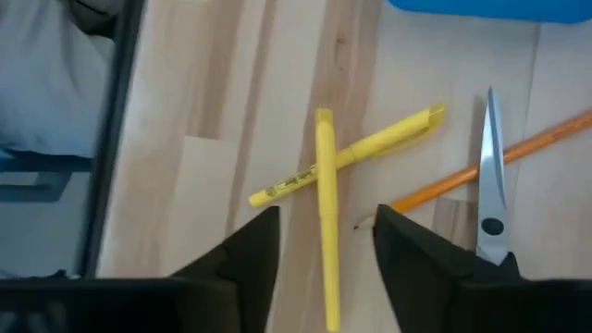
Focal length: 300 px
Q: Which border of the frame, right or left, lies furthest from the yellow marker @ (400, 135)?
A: left
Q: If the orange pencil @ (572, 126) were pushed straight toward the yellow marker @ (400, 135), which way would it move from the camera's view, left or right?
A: left
